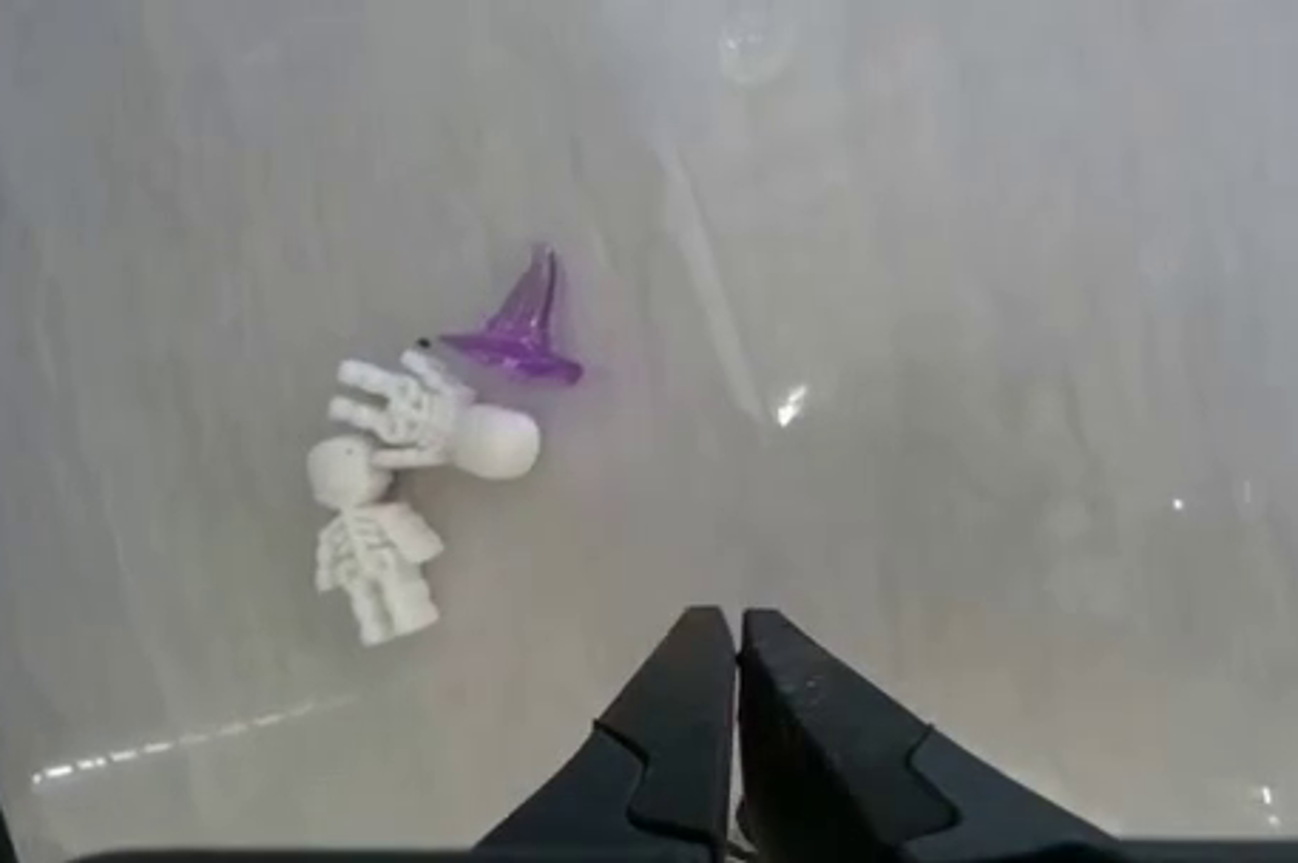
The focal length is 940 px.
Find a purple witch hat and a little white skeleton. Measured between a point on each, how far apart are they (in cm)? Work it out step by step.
Purple witch hat: at (526, 322), depth ≈ 15.2 cm
Little white skeleton: at (376, 540), depth ≈ 15.5 cm
Difference in the image plane ≈ 4.4 cm
Depth difference = 15.5 - 15.2 = 0.3 cm
Distance = √(difference in the image plane² + depth difference²) = √(4.4² + 0.3²) = 4.4 cm
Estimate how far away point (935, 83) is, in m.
0.14
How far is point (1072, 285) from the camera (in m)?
0.13
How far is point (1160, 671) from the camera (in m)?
0.13
